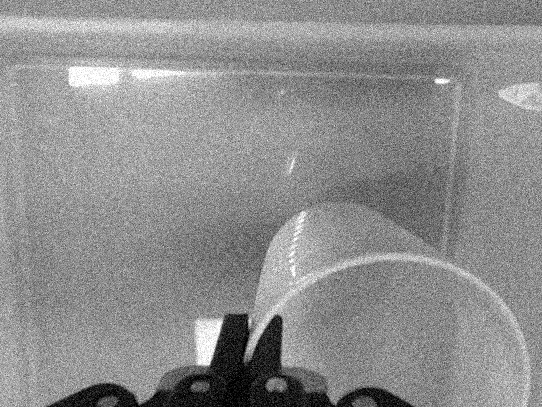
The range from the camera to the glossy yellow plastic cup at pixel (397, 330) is 8.2 in.
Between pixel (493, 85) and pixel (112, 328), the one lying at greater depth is pixel (112, 328).
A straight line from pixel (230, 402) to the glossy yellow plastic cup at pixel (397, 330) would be 3.9 in long.
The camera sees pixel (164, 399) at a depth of 4.8 in.
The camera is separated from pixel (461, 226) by 10.1 in.
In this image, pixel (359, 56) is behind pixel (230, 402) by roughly 4.3 in.
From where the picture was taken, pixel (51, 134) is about 10.0 in away.
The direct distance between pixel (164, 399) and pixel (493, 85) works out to 7.8 in.
